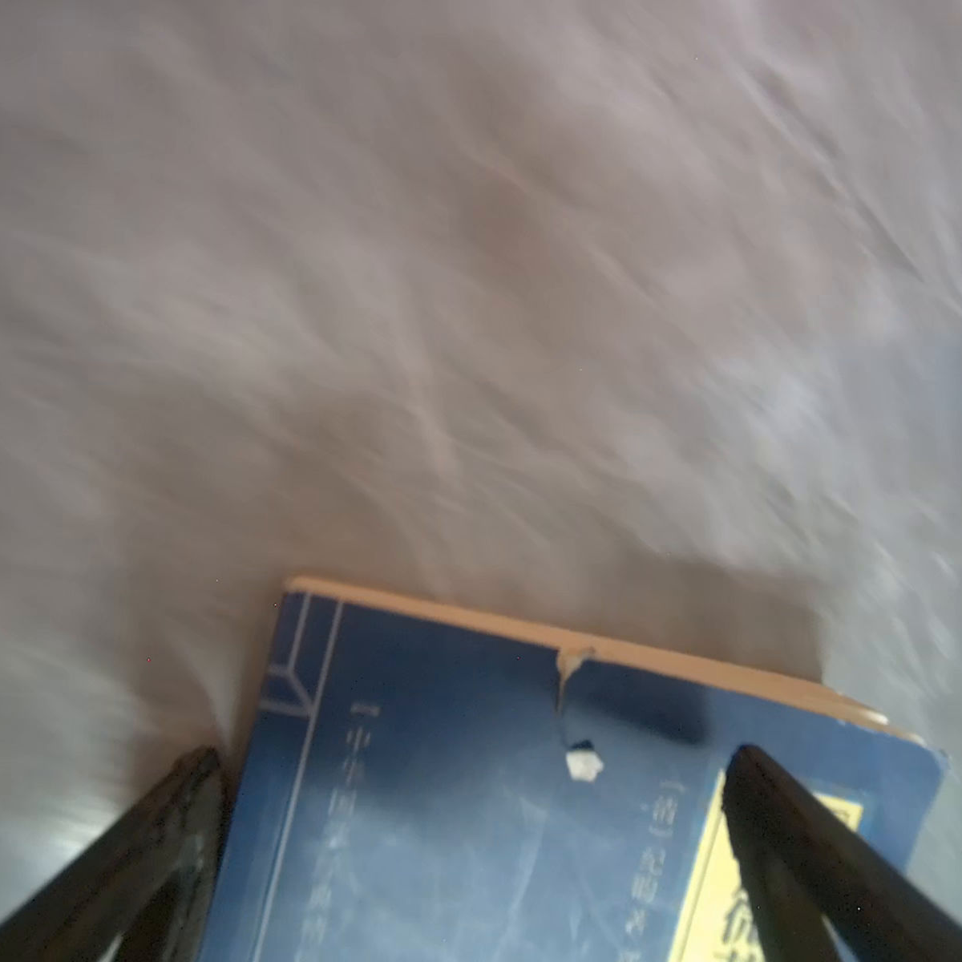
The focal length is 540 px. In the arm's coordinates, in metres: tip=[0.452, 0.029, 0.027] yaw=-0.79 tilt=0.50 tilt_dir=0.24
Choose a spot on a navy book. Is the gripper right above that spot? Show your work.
Navy book: pixel (479, 806)
Where the gripper would land: (474, 783)
Error right in the picture ~ 0.000 m
Error up in the picture ~ -0.001 m
Picture right, in the arm's axes = (cos(yaw), sin(yaw)) = (cos(-0.79), sin(-0.79)) = (0.704, -0.710)
Picture up, in the arm's axes = (-sin(yaw), cos(yaw)) = (0.710, 0.704)
Move = error right * picture right + error up * picture up = 0.000 * (0.704, -0.710) + (-0.001) * (0.710, 0.704) = (-0.001, -0.001) m
New position = tip + move = (0.452, 0.029) + (-0.001, -0.001) = (0.451, 0.028) m
Distance to move = sqrt((-0.001)**2 + (-0.001)**2) = 0.001 m
Lined up (within 0.02 m)? 0.001 < 0.02, so yes
